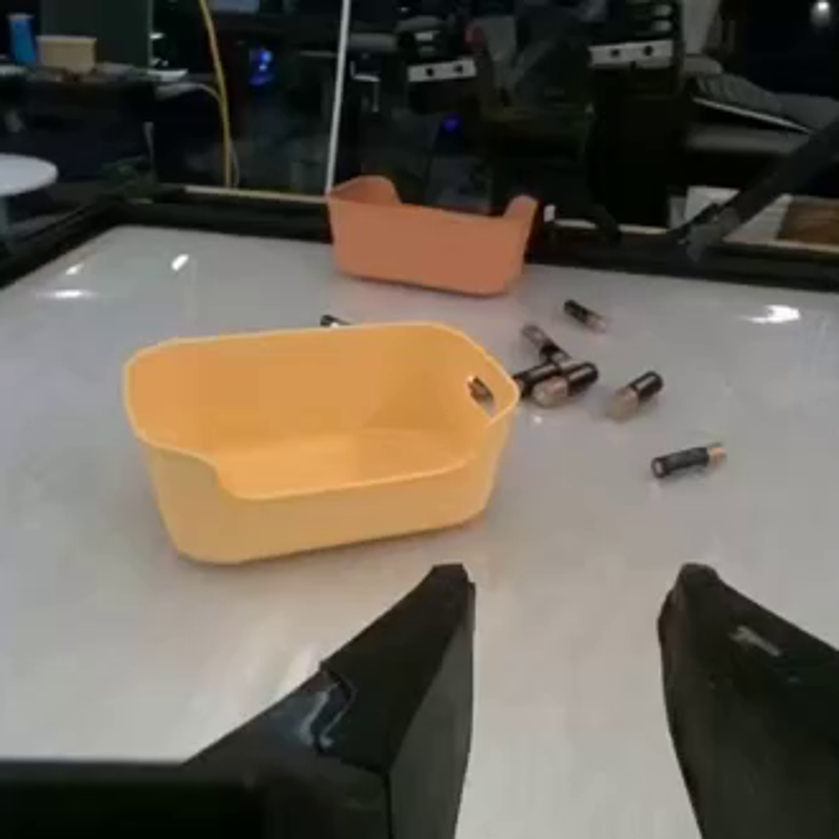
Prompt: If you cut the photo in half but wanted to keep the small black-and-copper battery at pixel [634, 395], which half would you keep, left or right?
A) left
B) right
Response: B

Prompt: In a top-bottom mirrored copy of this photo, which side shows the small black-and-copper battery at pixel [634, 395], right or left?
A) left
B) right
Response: B

